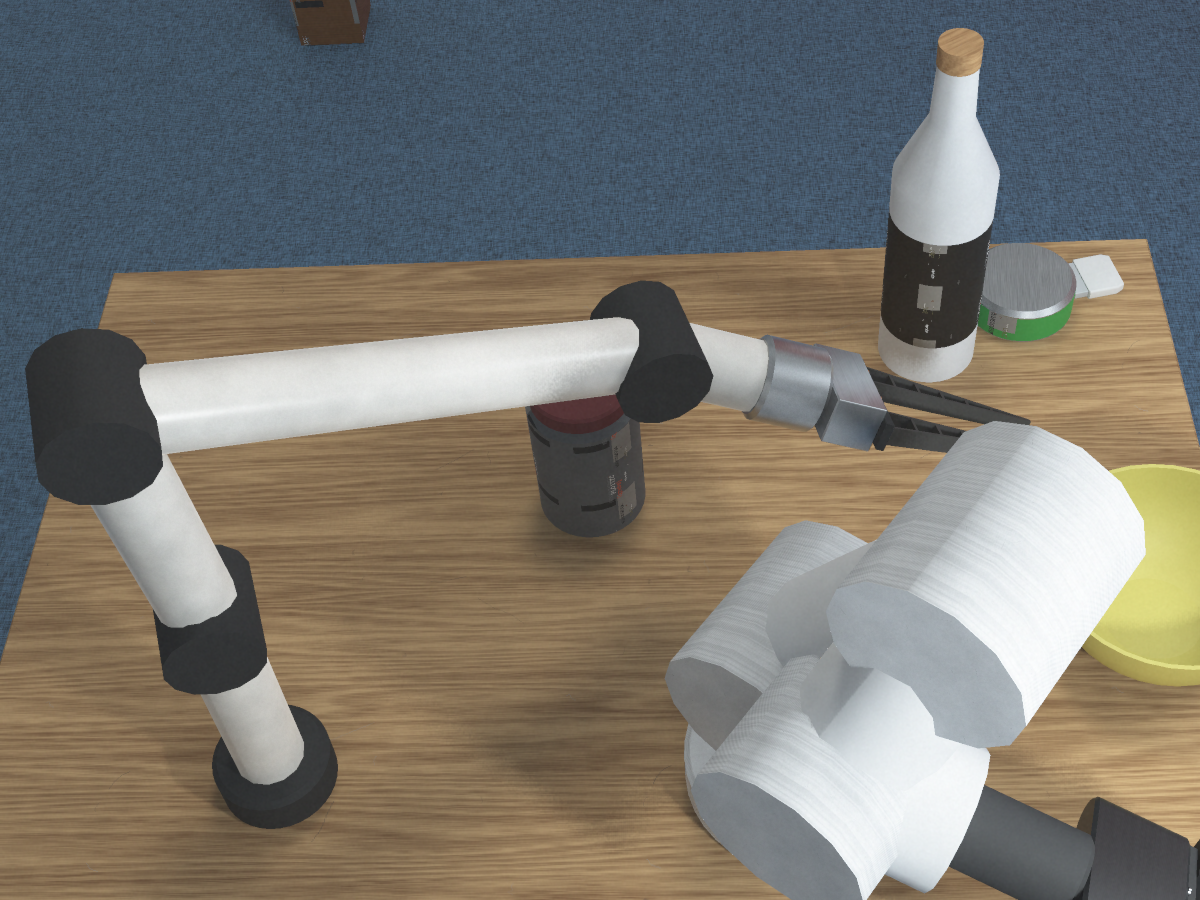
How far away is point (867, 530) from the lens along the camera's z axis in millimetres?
1238

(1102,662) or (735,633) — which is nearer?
(735,633)

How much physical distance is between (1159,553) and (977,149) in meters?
0.315

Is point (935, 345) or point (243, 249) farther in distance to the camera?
point (243, 249)

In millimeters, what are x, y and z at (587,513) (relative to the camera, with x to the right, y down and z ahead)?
(-9, 46, 1222)

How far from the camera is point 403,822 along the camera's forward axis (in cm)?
111.7

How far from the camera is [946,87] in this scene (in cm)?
112.9

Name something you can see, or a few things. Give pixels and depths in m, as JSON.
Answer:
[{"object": "plug", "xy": [1096, 277], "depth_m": 1.369}, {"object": "can", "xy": [1026, 293], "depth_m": 1.328}]

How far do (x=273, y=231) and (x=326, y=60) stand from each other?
391 mm

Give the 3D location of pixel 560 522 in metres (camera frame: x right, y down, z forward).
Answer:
(-0.029, 0.054, 1.243)

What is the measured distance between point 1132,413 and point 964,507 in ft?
1.819

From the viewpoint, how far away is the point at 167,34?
8.993ft

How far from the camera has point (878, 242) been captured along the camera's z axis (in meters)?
2.321

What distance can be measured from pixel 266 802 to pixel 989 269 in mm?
699

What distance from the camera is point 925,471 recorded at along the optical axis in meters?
1.269

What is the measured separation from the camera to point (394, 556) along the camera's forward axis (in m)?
1.255

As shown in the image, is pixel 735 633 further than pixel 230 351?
No

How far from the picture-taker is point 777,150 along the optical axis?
2.455 meters
